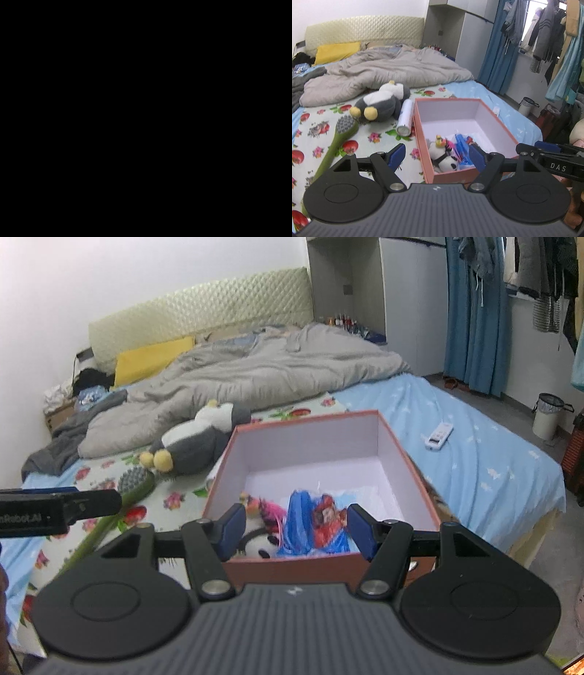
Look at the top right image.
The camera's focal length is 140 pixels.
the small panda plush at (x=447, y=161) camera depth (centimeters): 38.0
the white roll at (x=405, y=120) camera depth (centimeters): 51.9
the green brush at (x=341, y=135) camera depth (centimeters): 41.3
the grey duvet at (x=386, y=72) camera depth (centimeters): 75.0
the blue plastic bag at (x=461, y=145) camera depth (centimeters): 41.8
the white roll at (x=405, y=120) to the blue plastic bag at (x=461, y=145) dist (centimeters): 23.7
